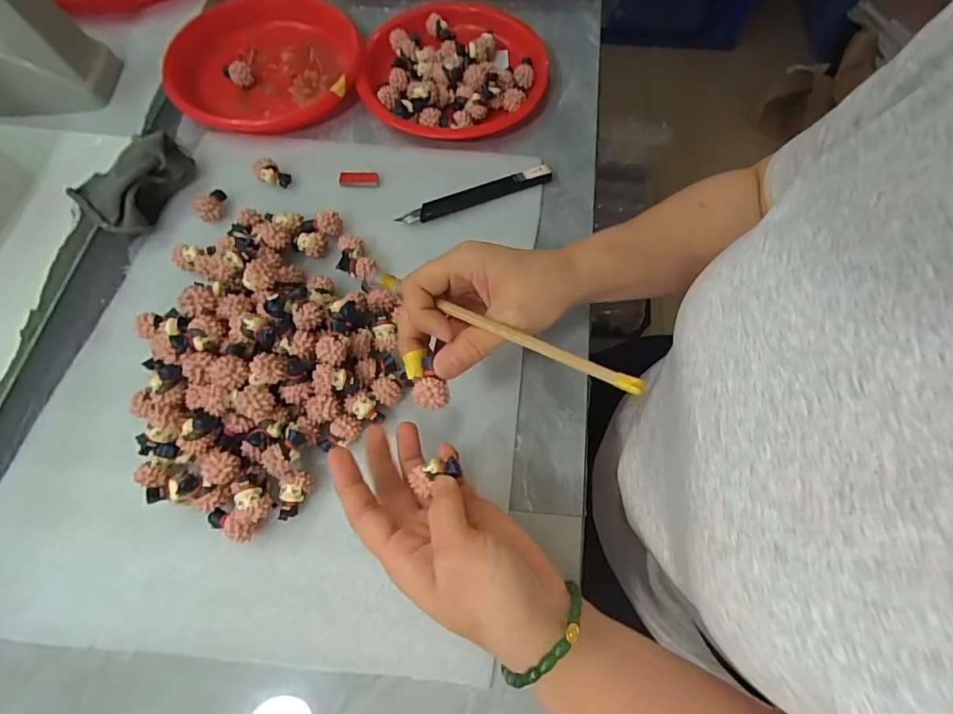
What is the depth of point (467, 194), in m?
0.407
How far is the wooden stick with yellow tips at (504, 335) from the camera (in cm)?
26.2
